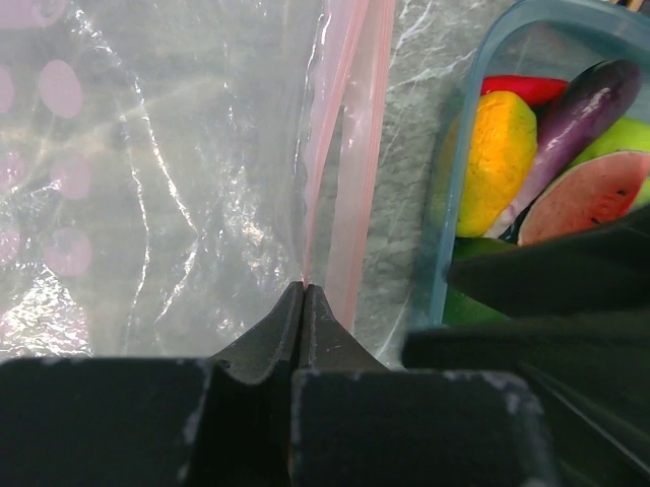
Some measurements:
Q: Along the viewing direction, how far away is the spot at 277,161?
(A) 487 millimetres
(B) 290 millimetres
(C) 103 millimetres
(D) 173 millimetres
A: B
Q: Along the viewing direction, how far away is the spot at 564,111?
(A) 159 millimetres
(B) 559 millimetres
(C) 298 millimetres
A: C
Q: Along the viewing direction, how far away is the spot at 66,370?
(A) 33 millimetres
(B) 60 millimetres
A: A
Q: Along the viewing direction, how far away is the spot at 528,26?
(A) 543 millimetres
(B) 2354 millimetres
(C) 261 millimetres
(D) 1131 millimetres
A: C
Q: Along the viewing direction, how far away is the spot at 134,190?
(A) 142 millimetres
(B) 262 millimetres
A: B
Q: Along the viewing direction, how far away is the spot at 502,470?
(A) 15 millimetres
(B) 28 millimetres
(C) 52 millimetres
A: B
